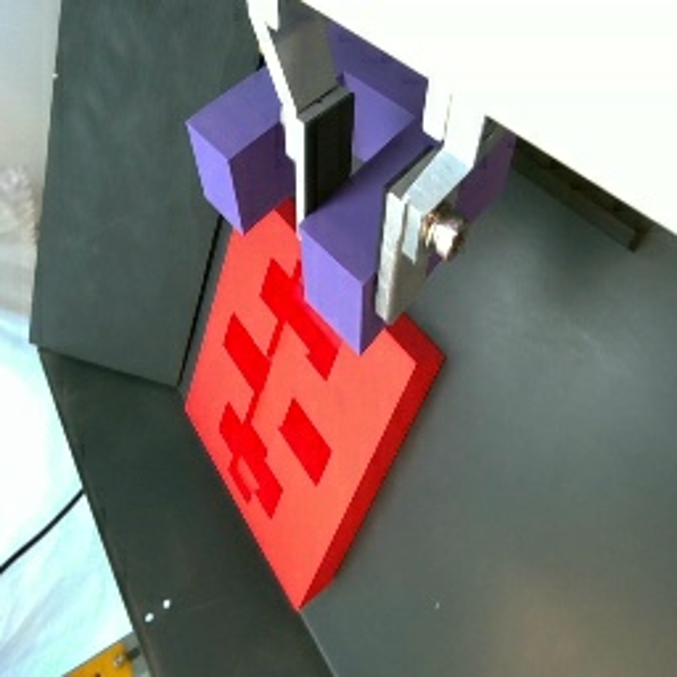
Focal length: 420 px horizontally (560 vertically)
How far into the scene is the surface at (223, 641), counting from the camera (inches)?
I'd estimate 17.2 in.
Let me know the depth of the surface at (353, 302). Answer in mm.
Estimated at 144 mm.
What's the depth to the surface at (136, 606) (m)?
The surface at (136, 606) sits about 0.436 m away.
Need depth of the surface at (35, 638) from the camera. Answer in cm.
The camera is 46.1 cm from the surface at (35, 638).
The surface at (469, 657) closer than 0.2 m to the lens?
No.
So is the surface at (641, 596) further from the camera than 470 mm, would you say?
No.
